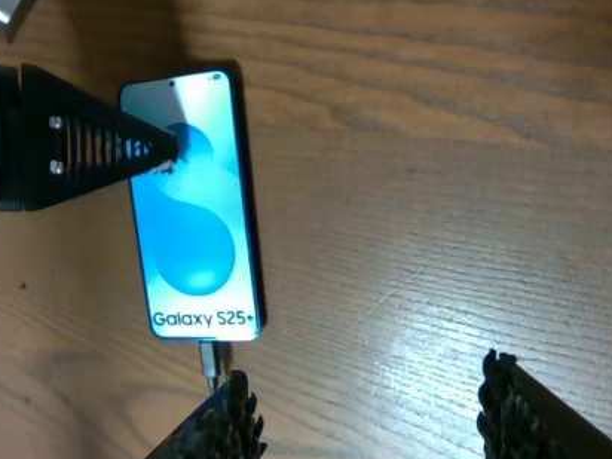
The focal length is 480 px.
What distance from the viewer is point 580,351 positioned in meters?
0.202

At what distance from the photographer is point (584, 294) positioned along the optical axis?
0.198m

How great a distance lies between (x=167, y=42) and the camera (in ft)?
0.993

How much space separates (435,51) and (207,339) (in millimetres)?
211

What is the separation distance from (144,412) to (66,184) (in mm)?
194

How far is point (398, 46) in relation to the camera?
0.228 meters

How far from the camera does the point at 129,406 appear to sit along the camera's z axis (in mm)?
369

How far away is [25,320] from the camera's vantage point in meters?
0.424

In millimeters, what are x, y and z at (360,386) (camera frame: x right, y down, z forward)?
(30, 87, 263)

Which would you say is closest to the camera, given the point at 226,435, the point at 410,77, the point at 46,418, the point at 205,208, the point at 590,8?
the point at 226,435

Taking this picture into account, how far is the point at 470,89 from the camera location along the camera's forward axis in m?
0.213

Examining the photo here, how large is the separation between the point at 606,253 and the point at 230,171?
0.194m

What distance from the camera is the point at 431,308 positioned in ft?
0.774

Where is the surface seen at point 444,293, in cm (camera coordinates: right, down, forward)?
(6.9, 3.1, 23.1)

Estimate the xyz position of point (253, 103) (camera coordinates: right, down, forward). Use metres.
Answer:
(-0.029, -0.071, 0.275)

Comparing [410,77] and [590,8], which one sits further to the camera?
[410,77]

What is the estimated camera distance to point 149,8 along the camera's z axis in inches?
12.08

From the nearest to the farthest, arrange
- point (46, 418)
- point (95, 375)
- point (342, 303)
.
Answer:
1. point (342, 303)
2. point (95, 375)
3. point (46, 418)

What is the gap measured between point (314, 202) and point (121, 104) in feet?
0.451

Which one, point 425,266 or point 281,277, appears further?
point 281,277

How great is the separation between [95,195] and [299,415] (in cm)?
20.8

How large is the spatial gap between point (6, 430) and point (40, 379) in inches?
3.46

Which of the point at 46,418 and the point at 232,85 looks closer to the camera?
the point at 232,85
